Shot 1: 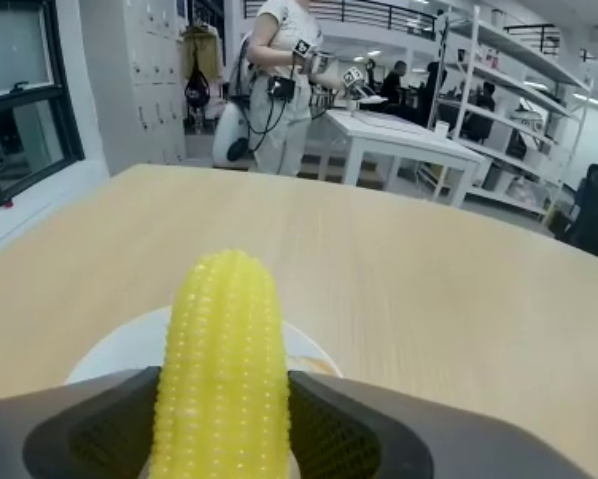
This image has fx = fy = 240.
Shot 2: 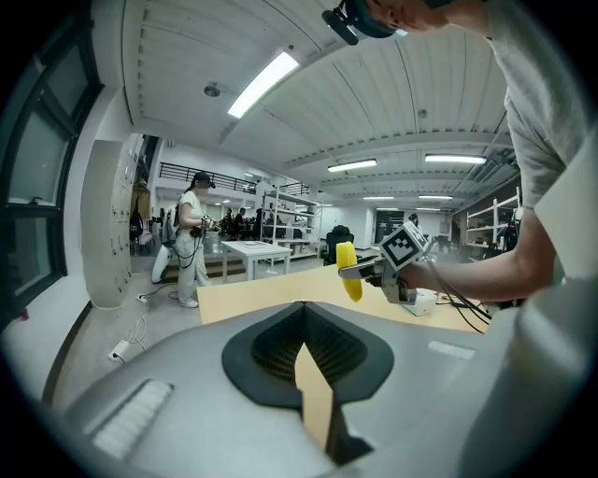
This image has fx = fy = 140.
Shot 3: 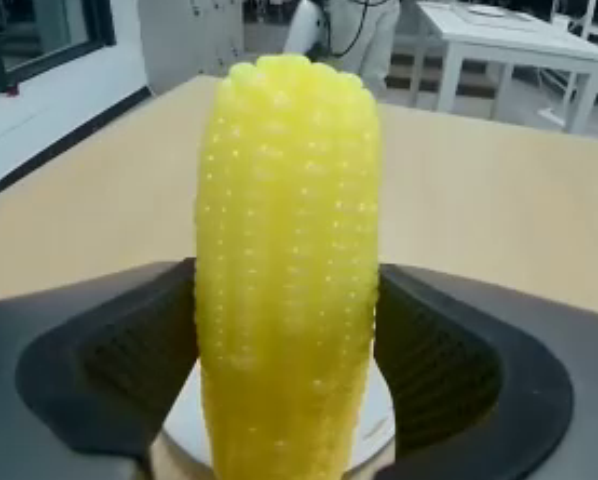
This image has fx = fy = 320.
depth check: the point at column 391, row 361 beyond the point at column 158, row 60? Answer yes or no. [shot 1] No.
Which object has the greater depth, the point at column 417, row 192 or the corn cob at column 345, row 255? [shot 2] point at column 417, row 192
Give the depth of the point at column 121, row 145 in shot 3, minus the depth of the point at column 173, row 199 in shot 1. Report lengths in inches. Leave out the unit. 2.2
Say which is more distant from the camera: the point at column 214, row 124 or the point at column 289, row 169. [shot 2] point at column 289, row 169
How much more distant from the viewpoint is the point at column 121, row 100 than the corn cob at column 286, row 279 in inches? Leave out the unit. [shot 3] 69.9
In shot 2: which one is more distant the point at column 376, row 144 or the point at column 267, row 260 point at column 267, row 260
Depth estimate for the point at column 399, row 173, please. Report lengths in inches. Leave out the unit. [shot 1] 120.4
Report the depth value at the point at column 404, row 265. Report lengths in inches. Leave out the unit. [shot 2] 8.6
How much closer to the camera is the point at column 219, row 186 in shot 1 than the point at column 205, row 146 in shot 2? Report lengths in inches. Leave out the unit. 83.0
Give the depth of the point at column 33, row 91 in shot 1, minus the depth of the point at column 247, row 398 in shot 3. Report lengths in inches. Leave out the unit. 31.8
